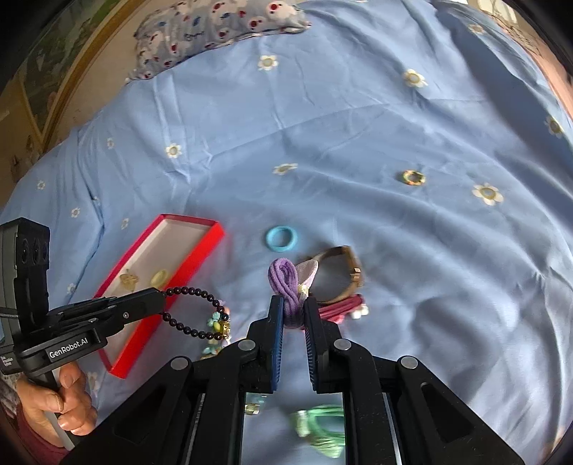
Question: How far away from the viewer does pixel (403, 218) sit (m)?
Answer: 0.212

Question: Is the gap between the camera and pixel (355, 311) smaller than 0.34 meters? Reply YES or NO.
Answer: YES

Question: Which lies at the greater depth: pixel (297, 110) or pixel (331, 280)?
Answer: pixel (297, 110)

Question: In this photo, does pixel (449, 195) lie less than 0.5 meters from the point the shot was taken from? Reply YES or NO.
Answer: YES

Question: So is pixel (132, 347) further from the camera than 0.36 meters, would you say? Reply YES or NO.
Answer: NO

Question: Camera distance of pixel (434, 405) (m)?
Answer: 0.045

